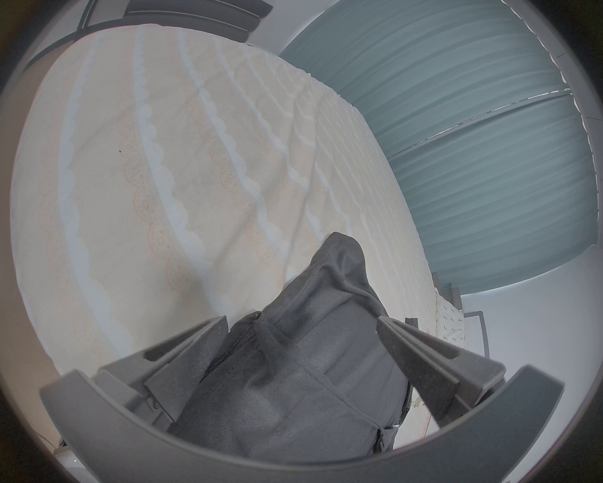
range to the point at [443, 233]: 125.9 centimetres
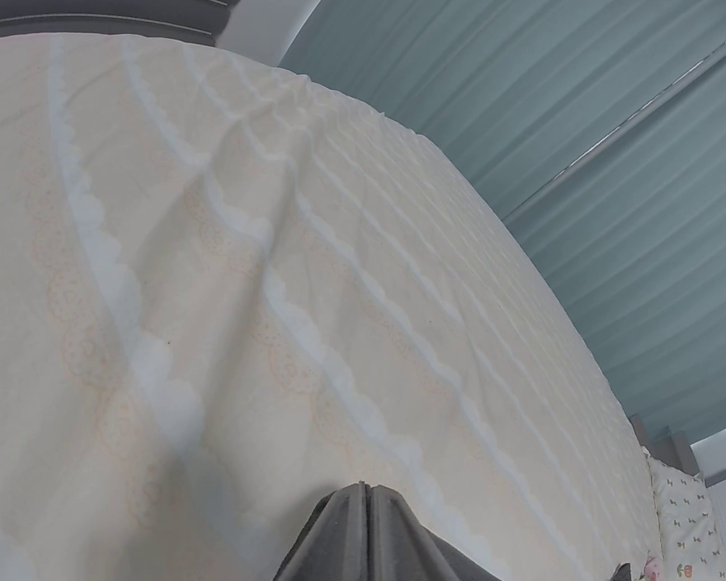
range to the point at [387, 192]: 36.7 centimetres
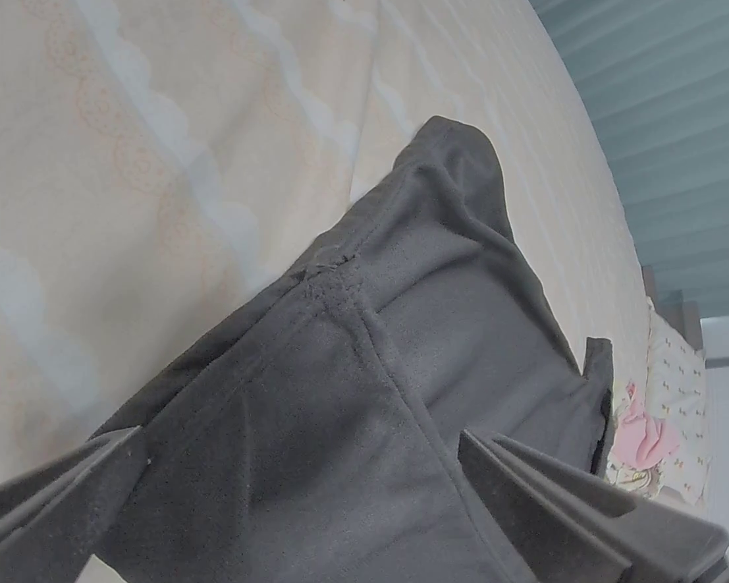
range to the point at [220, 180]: 12.0 centimetres
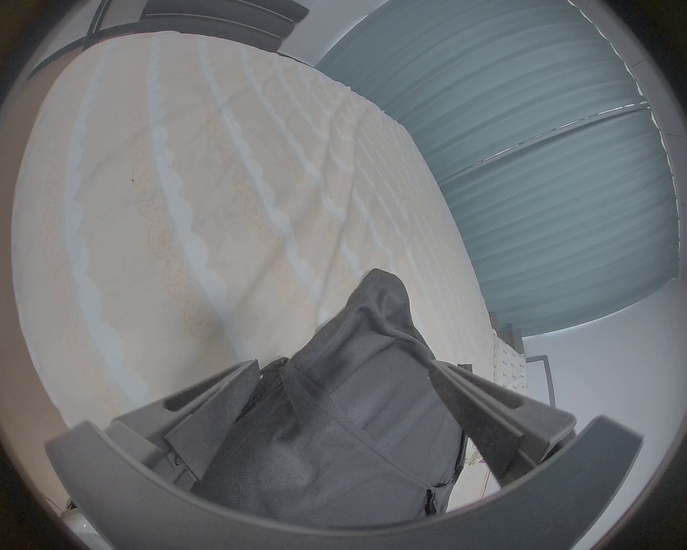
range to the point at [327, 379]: 14.1 centimetres
